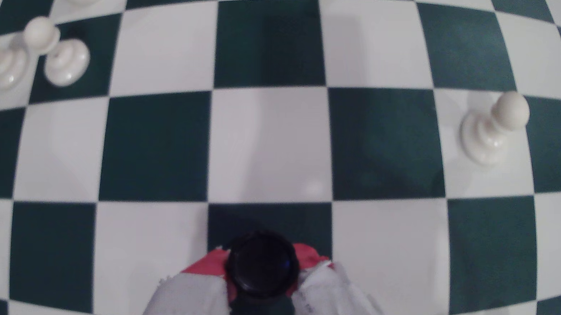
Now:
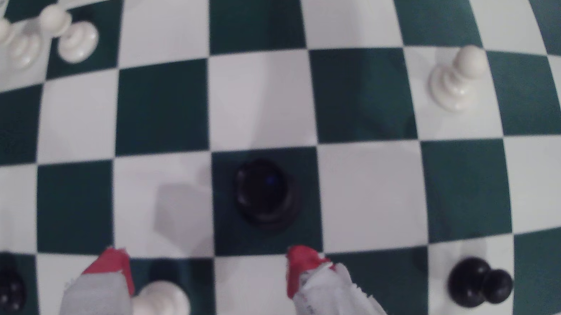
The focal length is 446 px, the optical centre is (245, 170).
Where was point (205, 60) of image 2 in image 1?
[209, 93]
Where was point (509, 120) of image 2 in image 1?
[541, 175]
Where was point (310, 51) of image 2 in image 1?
[329, 89]
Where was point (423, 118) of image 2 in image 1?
[452, 173]
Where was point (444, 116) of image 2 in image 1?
[475, 170]
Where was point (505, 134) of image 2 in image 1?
[536, 190]
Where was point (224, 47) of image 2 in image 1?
[231, 79]
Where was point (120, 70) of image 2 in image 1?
[111, 99]
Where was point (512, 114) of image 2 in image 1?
[544, 168]
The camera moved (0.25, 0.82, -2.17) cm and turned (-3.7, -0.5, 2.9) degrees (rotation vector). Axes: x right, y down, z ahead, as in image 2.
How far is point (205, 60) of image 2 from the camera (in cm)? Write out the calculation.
Match in image 1: (209, 93)
Lens distortion: small
Without the rotation = (209, 93) rotated by (3.7, 0.5, -2.9) degrees = (208, 65)
Shift in y = 65 − 60 = 5 px, too small to triangulate
Depth by eye ≈ 16.3 cm
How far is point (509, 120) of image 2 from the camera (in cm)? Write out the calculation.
Match in image 1: (541, 175)
Lens distortion: too large to triangulate
Depth by eye ≈ 14.3 cm
